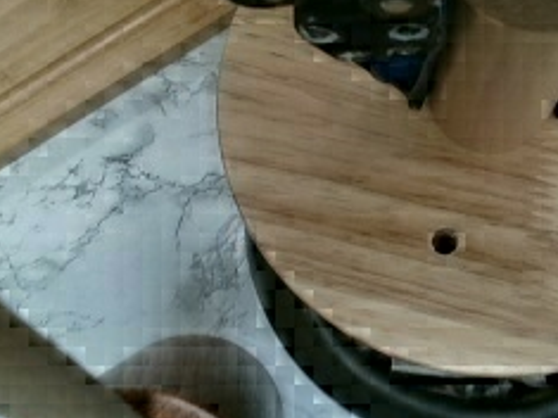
From the viewpoint of this photo, point (60, 245) is 37.7 centimeters away.
Point (13, 229) is at a depth of 37.8 centimeters.
The distance between the camera and point (293, 416) comes out to 37.2 centimeters.
Judging by eye, point (200, 305) is 37.5 centimeters from the camera.
Point (181, 210) appears at a camera distance of 37.7 centimeters.
The range from the camera to point (172, 108) is 38.0 centimeters.
Point (181, 210) and point (293, 416) are 11.9 centimeters apart.
The estimated depth of point (115, 108) from the camera is 38.0 centimeters.
